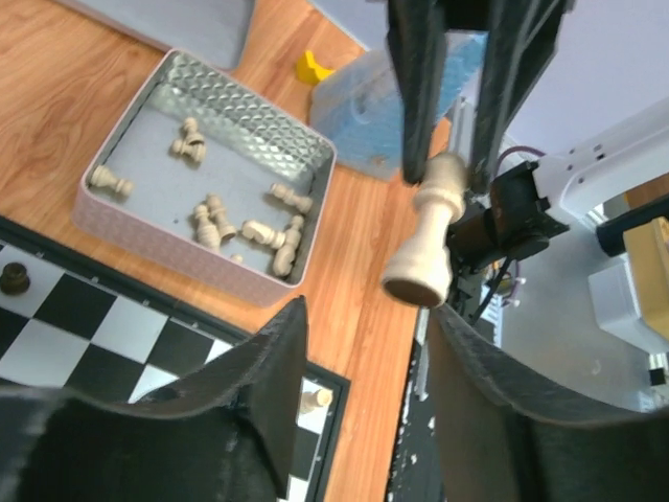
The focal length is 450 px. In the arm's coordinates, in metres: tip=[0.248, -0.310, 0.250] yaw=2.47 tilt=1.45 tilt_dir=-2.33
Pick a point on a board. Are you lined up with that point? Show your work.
Board: at (101, 337)
Going straight down, the gripper lands at: (368, 308)
Offset right in the image ≈ -0.068 m
Offset up in the image ≈ 0.041 m (as if seen from straight overhead; perspective puts the point's pixel below the landing spot)
Image right, in the arm's axes = (cos(yaw), sin(yaw)) = (cos(2.47), sin(2.47)) = (-0.783, 0.622)
Image up, in the arm's axes = (-sin(yaw), cos(yaw)) = (-0.622, -0.783)
Move = offset right × image right + offset up × image up = -0.068 × (-0.783, 0.622) + 0.041 × (-0.622, -0.783) = (0.028, -0.074) m
Target = tip + move = (0.248, -0.310) + (0.028, -0.074) = (0.276, -0.384) m
Distance to move = √(0.028² + (-0.074)²) = 0.079 m
Lined up (within 0.02 m)? 0.079 ≥ 0.02, so no
